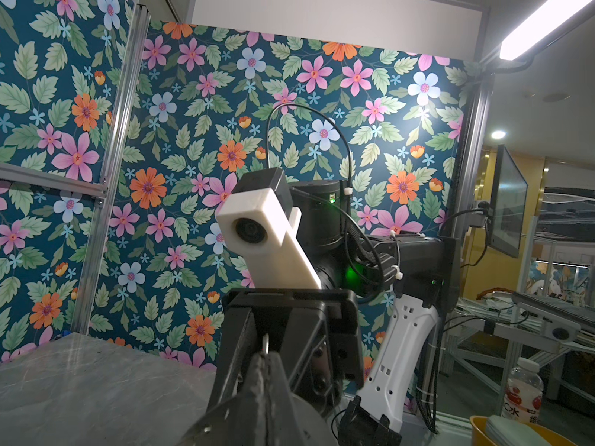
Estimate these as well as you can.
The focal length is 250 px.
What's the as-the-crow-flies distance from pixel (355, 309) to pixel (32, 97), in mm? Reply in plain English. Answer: Pixel (355, 309) and pixel (32, 97) are 742 mm apart.
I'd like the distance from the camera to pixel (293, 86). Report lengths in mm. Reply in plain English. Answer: The estimated depth of pixel (293, 86) from the camera is 755 mm.
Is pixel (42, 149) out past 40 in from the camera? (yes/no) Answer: no
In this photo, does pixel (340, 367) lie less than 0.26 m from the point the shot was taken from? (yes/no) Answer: yes
